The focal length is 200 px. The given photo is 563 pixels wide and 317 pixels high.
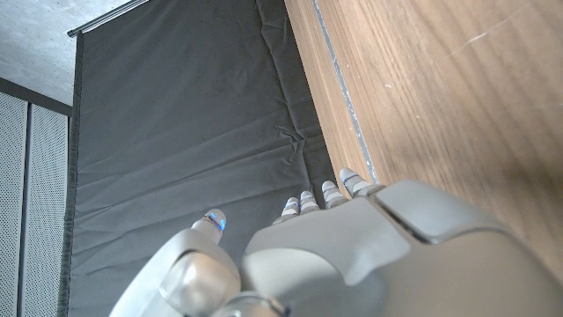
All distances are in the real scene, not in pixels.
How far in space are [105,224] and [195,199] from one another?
0.294 m

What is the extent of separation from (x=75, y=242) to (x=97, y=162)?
0.752ft

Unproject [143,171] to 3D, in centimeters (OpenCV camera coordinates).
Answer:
(-41.2, 2.1, 60.5)

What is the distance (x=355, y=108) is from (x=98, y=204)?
30.00 inches

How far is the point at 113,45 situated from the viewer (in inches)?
30.36

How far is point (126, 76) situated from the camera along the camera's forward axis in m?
0.717

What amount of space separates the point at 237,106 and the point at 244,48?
196 mm

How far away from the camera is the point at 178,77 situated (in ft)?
2.195

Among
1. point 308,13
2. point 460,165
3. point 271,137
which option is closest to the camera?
point 460,165

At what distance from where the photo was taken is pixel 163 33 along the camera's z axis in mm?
734

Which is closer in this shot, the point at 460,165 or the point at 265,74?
the point at 460,165

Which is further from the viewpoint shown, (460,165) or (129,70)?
(129,70)

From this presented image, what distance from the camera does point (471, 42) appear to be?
9.5 cm

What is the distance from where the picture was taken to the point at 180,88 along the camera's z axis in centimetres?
65.6

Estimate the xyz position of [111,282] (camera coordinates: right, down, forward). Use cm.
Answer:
(-45.8, 30.0, 54.1)

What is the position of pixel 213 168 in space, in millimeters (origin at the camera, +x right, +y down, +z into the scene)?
(-185, 13, 567)

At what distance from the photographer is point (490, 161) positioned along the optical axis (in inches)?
3.92

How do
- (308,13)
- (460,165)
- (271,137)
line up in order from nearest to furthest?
(460,165) < (308,13) < (271,137)

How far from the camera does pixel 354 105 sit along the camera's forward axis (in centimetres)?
26.0

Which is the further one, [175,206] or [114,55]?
[114,55]

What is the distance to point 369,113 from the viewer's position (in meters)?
0.222

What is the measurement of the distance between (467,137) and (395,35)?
0.281 feet

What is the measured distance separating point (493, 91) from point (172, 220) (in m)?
0.633
